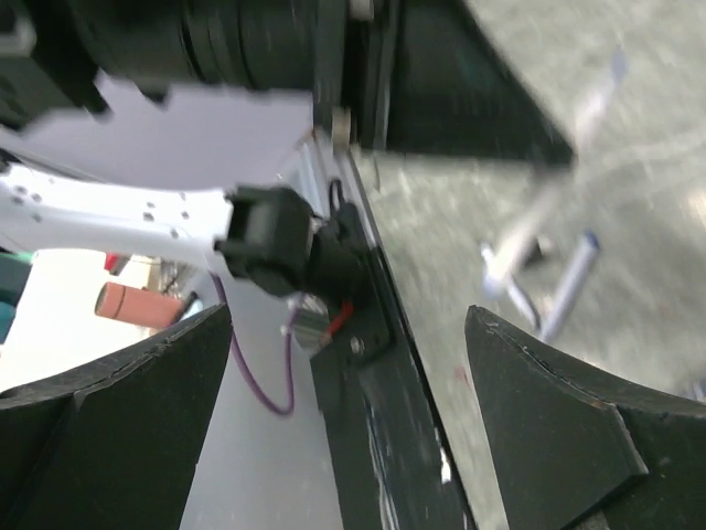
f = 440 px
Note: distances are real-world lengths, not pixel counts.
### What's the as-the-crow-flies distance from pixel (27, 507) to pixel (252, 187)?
33.3 cm

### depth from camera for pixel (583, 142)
32.5 cm

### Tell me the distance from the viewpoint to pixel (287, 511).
42.1 cm

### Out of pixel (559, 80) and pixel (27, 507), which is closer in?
pixel (27, 507)

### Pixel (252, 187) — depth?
37.8 cm

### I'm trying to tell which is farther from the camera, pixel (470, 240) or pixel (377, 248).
pixel (377, 248)

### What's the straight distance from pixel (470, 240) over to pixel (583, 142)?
11.3 cm

